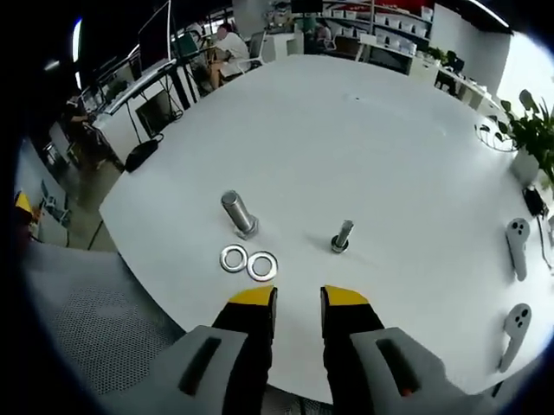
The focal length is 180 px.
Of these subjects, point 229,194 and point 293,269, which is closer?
point 229,194

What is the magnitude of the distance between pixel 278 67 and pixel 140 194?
732 millimetres

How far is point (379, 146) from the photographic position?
0.30 m

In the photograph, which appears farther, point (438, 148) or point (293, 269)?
point (438, 148)

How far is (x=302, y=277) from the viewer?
19.0 cm

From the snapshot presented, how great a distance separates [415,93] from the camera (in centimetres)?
47.9

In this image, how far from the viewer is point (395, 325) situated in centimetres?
14.9

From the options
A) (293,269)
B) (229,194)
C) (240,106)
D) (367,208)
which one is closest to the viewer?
(229,194)

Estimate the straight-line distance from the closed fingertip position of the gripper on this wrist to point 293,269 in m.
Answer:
0.07

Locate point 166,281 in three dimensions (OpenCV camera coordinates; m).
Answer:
(-0.169, 0.100, 0.188)

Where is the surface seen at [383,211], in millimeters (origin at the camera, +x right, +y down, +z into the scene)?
(124, 6, 227)

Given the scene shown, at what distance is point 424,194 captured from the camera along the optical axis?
0.24 m

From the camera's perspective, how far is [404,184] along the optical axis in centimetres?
24.9

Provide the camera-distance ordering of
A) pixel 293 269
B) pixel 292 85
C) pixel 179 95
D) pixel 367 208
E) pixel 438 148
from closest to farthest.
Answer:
pixel 293 269, pixel 367 208, pixel 438 148, pixel 292 85, pixel 179 95

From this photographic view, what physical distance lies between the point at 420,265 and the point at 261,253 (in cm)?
19.9

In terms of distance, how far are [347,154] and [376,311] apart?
239mm

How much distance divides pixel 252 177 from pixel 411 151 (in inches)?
11.85

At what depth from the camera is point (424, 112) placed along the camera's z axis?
0.39 m

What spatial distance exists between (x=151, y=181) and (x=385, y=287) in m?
0.44

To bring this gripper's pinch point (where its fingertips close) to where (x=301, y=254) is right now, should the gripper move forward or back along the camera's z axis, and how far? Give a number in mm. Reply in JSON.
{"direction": "forward", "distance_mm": 76}

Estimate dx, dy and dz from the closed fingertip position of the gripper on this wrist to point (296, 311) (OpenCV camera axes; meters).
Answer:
(-0.007, 0.054, 0.042)

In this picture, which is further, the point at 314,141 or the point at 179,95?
the point at 179,95

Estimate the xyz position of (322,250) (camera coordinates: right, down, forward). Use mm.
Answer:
(35, 50, 205)

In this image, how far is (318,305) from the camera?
0.17 m

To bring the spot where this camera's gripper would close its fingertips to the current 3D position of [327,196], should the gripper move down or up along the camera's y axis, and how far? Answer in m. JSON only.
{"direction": "up", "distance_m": 0.070}

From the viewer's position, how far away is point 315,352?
14.3 centimetres

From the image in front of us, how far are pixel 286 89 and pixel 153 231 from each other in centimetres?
48.9
